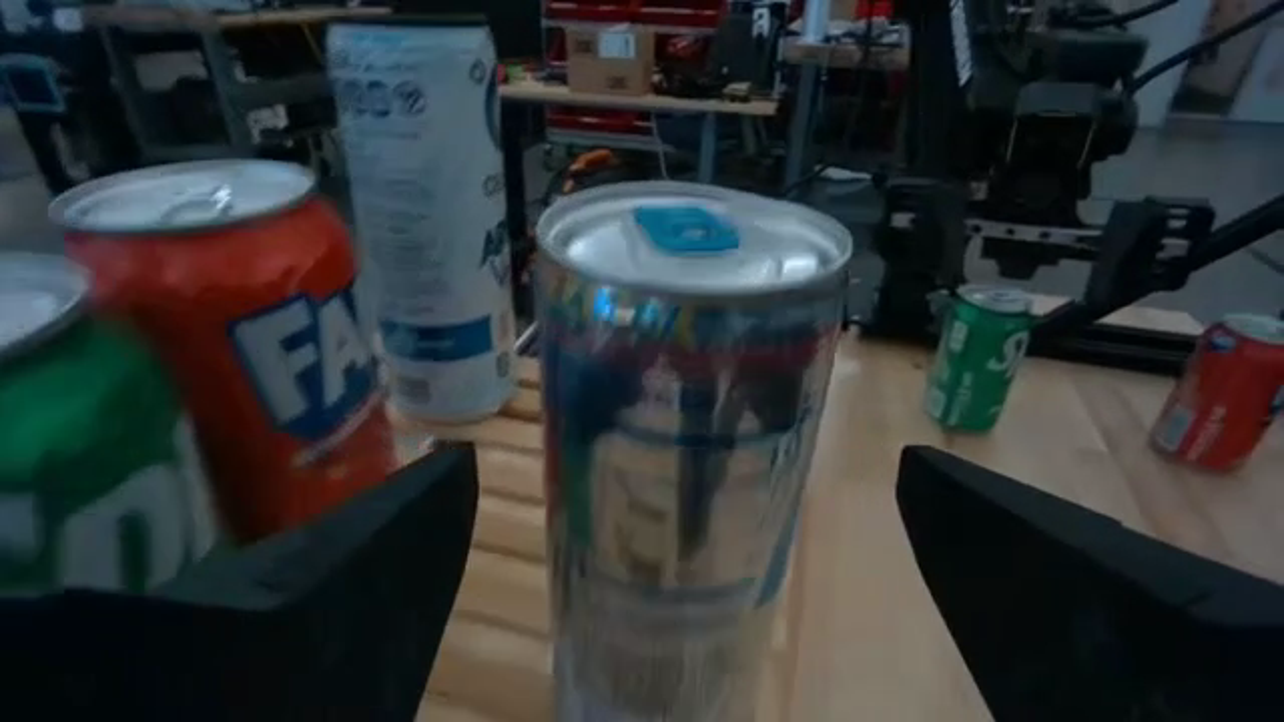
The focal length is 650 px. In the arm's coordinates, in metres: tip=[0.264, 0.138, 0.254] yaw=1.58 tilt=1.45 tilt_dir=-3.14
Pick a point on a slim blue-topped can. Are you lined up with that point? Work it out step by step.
Slim blue-topped can: at (687, 432)
Spot straight below the gripper: (706, 482)
Offset right in the image ≈ -0.004 m
Offset up in the image ≈ -0.005 m (as if seen from straight overhead; perspective puts the point's pixel above the landing spot)
Image right, in the arm's axes = (cos(yaw), sin(yaw)) = (cos(1.58), sin(1.58)) = (-0.009, 1.000)
Image up, in the arm's axes = (-sin(yaw), cos(yaw)) = (-1.000, -0.009)
Move = offset right × image right + offset up × image up = -0.004 × (-0.009, 1.000) + (-0.005) × (-1.000, -0.009) = (0.005, -0.004) m
Goal = tip + move = (0.264, 0.138) + (0.005, -0.004) = (0.269, 0.134) m
Length of the move = √(0.005² + (-0.004)²) = 0.006 m
Lined up (within 0.02 m)? 0.006 < 0.02, so yes
